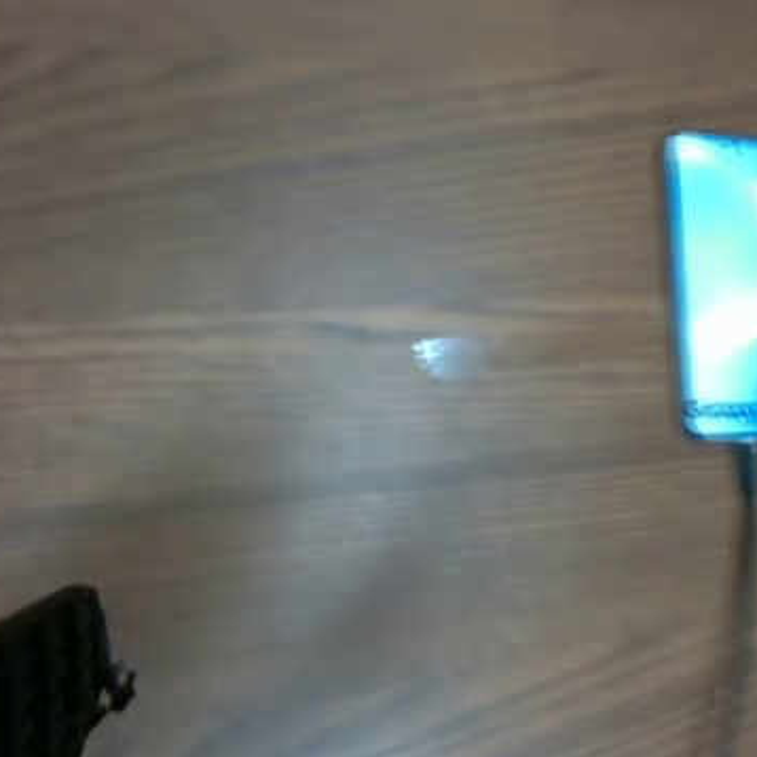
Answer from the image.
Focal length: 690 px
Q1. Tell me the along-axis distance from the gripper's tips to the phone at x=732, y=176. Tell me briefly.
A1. The phone: 297 millimeters.

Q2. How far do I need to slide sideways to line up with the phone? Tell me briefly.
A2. Should be 150 millimeters to the right.

